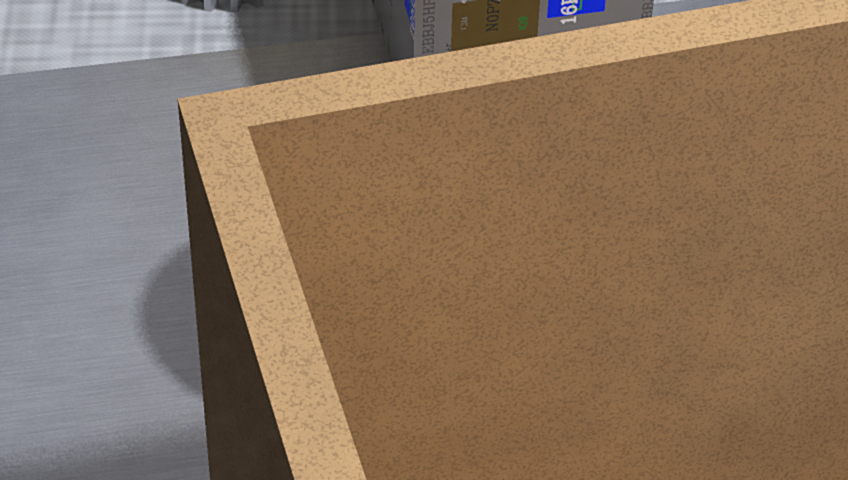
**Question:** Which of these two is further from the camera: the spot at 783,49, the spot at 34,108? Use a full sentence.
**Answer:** Between the spot at 783,49 and the spot at 34,108, the greater distance from the camera belongs to the spot at 34,108.

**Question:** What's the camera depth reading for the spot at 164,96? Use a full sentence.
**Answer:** The distance from the camera to the spot at 164,96 is 684 mm.

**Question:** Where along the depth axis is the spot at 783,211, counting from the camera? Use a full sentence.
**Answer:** In this image, the depth of the spot at 783,211 is roughly 486 mm.

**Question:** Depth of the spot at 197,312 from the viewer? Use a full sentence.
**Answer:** The spot at 197,312 is at a depth of 468 mm.

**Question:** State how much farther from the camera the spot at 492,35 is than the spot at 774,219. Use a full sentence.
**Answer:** The extra depth of the spot at 492,35 over the spot at 774,219 is 166 mm.

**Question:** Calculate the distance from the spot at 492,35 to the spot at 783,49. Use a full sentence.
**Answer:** The 3D distance between the spot at 492,35 and the spot at 783,49 comes to 212 mm.

